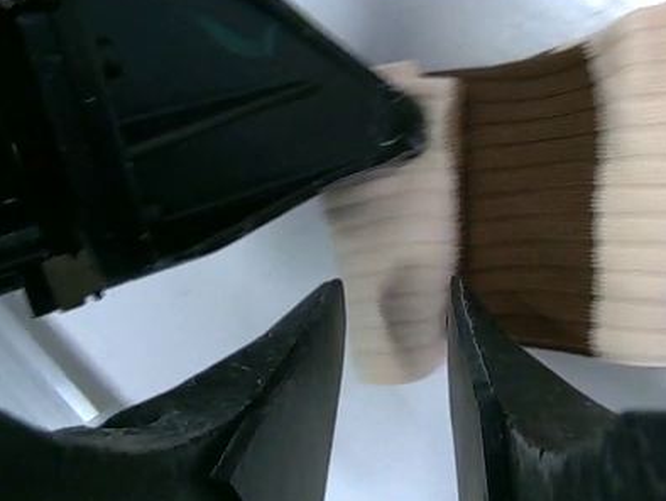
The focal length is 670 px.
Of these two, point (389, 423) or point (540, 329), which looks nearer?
point (540, 329)

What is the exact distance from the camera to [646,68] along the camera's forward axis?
0.474 ft

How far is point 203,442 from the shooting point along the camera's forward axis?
0.221ft

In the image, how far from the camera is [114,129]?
11.2 centimetres

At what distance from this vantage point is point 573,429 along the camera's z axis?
71 mm

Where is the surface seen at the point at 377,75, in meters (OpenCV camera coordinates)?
(0.010, -0.040, 0.152)

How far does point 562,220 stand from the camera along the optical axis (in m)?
0.159

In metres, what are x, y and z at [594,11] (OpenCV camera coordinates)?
(0.065, -0.059, 0.155)

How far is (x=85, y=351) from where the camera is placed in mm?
277

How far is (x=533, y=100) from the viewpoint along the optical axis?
0.529 ft

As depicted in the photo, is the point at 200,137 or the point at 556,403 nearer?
the point at 556,403

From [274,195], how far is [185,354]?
0.400 ft

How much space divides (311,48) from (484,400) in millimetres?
88

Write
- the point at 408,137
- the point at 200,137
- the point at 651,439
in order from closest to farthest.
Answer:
the point at 651,439, the point at 200,137, the point at 408,137

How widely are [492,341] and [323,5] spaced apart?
13.1 centimetres

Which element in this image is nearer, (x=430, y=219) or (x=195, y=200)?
(x=195, y=200)

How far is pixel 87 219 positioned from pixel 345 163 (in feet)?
0.199

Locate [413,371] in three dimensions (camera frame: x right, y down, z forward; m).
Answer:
(0.022, 0.032, 0.180)

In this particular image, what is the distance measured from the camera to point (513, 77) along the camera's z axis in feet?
0.539

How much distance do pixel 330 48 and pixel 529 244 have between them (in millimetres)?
69

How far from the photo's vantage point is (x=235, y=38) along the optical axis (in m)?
0.131

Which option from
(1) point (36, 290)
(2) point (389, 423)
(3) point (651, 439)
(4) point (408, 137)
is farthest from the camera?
(2) point (389, 423)

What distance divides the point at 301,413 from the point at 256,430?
0.023 meters
